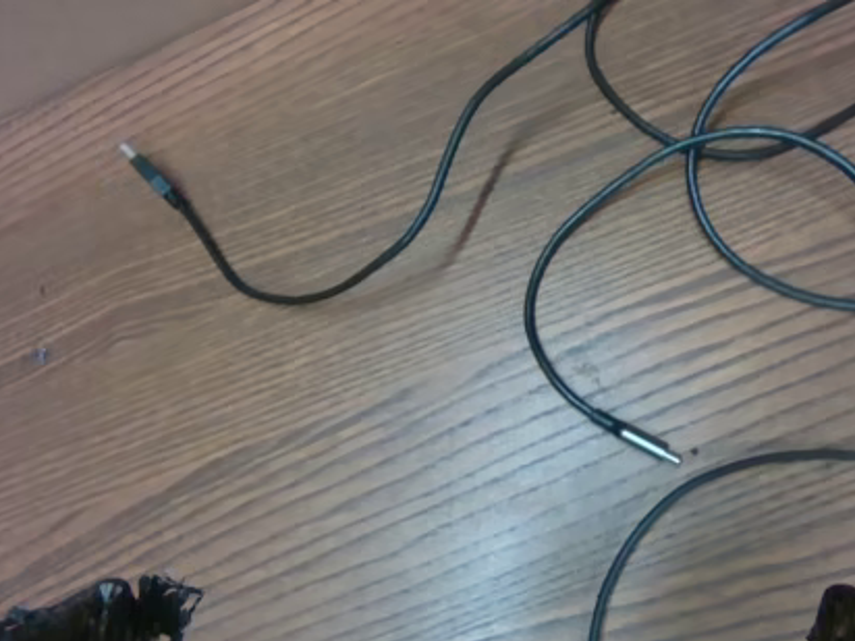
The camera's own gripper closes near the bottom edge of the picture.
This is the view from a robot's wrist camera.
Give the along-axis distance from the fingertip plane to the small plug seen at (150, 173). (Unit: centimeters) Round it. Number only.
31

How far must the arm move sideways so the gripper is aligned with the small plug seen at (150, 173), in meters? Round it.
left by 0.19

